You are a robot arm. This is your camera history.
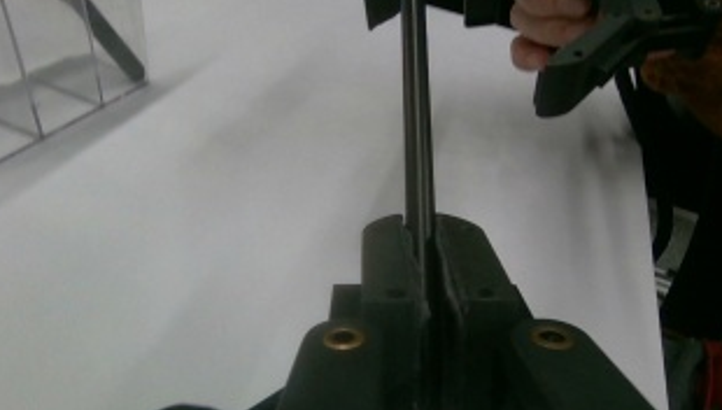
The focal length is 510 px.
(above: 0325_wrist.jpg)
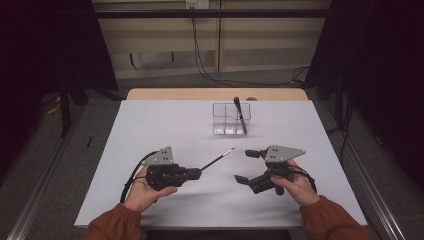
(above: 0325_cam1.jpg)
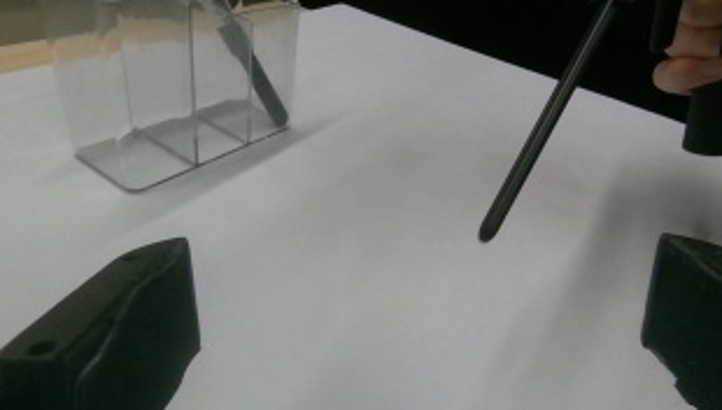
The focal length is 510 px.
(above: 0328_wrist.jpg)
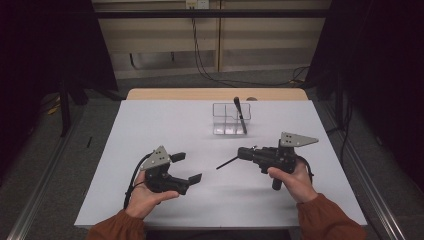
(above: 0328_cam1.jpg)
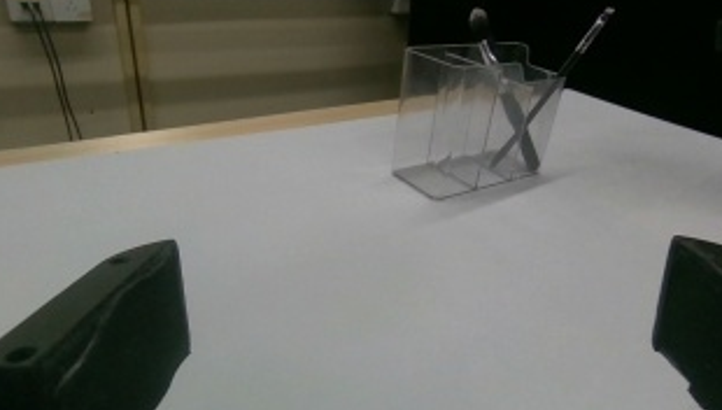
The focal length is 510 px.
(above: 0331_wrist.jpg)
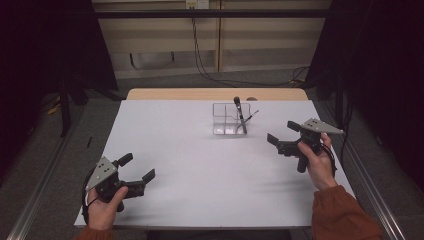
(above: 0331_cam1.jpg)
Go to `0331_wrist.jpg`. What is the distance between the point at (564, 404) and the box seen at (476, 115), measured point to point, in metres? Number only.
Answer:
0.211
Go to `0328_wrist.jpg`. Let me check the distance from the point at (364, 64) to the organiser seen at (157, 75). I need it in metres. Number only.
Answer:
0.261
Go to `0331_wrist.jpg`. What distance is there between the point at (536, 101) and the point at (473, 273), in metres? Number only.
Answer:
0.168
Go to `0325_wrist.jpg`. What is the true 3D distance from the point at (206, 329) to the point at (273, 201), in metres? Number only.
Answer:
0.083
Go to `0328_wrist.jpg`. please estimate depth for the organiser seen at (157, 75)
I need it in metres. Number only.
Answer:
0.251
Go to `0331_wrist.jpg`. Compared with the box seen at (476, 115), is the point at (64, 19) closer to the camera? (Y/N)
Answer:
N
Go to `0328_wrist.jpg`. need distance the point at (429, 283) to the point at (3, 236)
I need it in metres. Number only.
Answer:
0.201
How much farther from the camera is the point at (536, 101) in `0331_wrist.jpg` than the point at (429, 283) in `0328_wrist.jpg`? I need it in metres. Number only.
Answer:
0.143
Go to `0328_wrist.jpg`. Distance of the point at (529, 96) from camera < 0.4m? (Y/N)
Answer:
N
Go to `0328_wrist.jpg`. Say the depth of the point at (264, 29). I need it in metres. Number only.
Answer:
0.295
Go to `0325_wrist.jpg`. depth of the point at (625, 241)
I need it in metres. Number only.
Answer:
0.282
